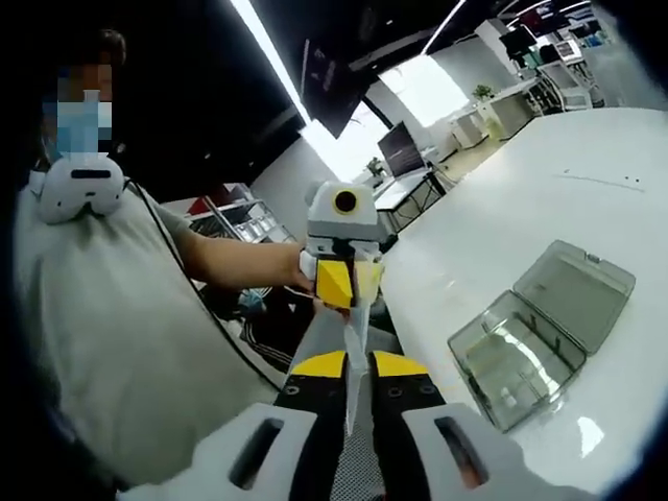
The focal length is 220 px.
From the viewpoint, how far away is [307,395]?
0.065m

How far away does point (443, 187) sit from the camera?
1.013m

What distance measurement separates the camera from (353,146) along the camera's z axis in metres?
3.951

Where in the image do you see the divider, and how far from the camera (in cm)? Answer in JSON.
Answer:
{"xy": [355, 350], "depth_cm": 11.5}

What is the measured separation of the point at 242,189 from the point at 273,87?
1.652 metres

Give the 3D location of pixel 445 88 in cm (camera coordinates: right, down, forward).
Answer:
(207.1, -369.0, 352.1)

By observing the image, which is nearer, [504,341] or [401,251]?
[504,341]

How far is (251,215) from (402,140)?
116.94 inches

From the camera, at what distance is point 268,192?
4.314m

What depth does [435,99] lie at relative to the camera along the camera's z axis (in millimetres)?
3665

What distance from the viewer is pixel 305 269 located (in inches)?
7.72

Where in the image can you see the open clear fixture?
(543,334)

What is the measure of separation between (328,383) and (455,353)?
23.8 cm

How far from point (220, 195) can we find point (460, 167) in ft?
12.610

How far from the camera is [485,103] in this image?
2515 mm

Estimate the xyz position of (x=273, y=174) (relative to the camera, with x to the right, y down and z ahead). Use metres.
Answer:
(-1.623, -1.665, 4.193)

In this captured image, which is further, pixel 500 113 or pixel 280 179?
pixel 280 179

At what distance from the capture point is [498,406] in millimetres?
170

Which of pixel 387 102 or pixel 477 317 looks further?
pixel 387 102
